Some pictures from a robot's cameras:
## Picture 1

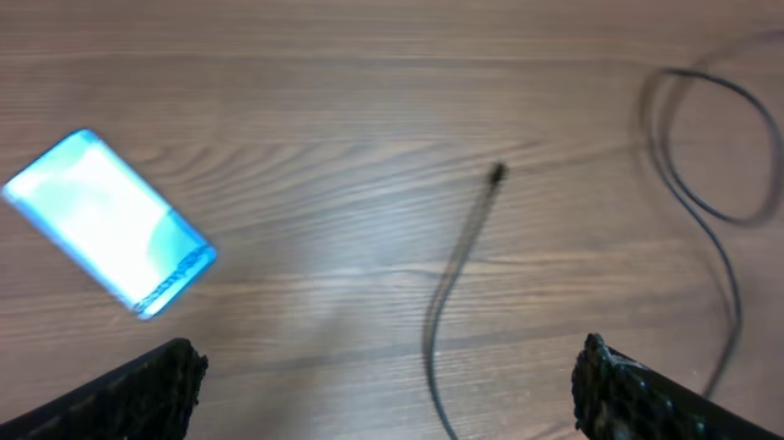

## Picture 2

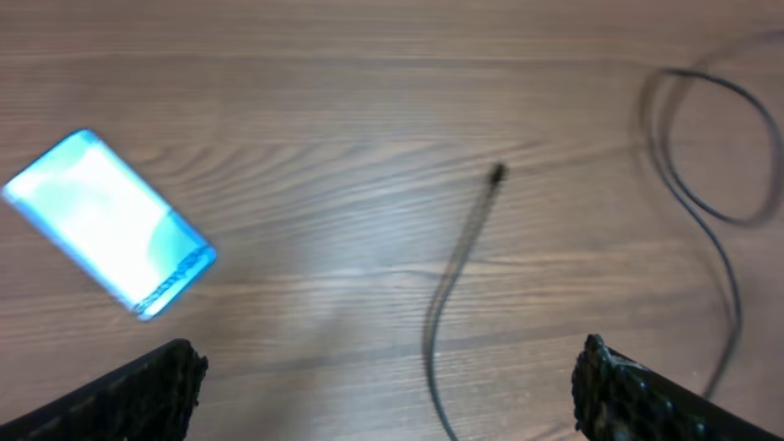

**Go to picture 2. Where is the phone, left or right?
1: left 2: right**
1

